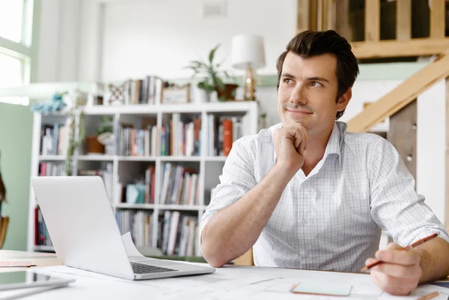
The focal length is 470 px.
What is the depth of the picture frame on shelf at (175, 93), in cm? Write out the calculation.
Edges: (161, 94), (190, 93)
Actual size: about 24.0 cm
Apparent size = sqrt((190 - 161)^2 + (94 - 93)^2) = 29 px
Depth = focal length * actual size / apparent size = 470 * 24.0 / 29 = 389.0 cm
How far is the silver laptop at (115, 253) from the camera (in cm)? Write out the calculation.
Edges: (31, 178), (213, 271)
Actual size: about 43.5 cm
Apparent size = sqrt((213 - 31)^2 + (271 - 178)^2) = 204 px
Depth = focal length * actual size / apparent size = 470 * 43.5 / 204 = 100.2 cm
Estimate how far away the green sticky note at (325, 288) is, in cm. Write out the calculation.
Edges: (292, 286), (351, 290)
Actual size: about 10.9 cm
Apparent size = sqrt((351 - 292)^2 + (290 - 286)^2) = 59 px
Depth = focal length * actual size / apparent size = 470 * 10.9 / 59 = 86.8 cm
